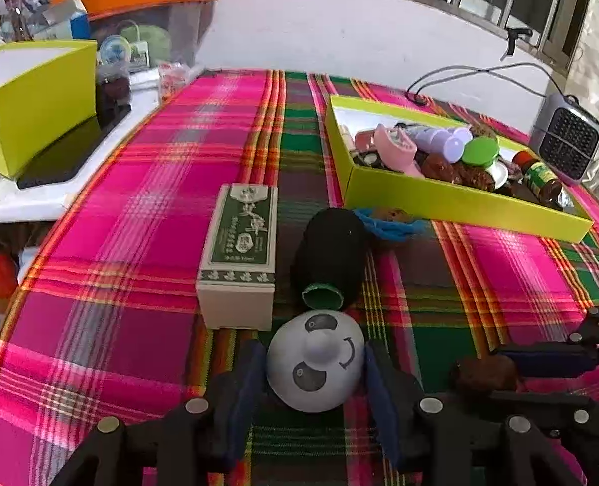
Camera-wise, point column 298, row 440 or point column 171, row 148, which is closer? point column 298, row 440
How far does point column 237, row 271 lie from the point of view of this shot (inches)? about 4.7 in
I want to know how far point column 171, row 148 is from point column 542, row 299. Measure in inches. about 12.7 in
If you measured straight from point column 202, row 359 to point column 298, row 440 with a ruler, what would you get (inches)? about 2.1 in
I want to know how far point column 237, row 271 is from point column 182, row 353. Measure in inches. about 1.8 in
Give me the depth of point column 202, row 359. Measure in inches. about 4.8 in
